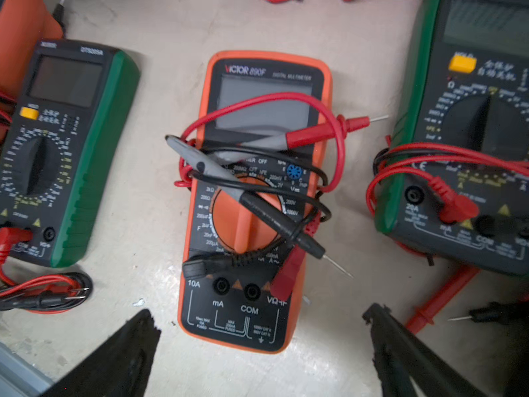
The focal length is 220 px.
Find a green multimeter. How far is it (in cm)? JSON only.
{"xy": [81, 80], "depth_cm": 18.2}
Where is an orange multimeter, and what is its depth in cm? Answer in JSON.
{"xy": [231, 313], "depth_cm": 13.7}
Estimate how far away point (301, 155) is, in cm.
13.3
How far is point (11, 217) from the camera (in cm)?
17.3
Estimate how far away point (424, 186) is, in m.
0.13
